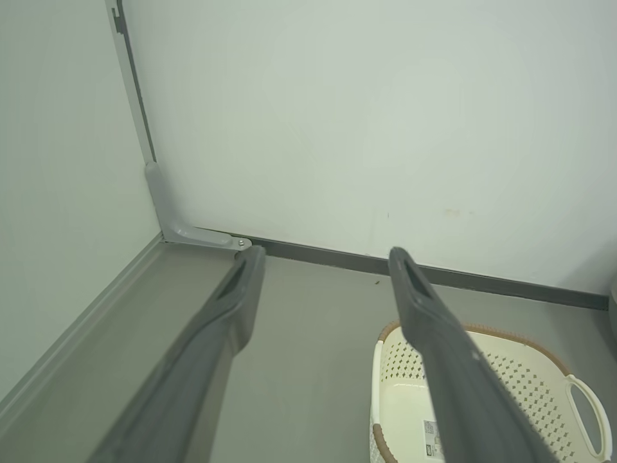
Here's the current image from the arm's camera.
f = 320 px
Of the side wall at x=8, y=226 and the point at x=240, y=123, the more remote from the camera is the point at x=240, y=123.
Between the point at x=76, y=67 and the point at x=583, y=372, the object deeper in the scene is the point at x=583, y=372.
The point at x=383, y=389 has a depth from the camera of 53.3 cm.
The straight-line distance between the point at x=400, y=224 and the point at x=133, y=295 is 61.4 cm.
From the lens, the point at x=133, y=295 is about 69.6 cm away.
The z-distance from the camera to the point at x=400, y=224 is 69.4 cm.
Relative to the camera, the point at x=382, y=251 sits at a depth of 74.8 cm.
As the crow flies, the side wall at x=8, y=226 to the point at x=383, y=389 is 62.0 cm.
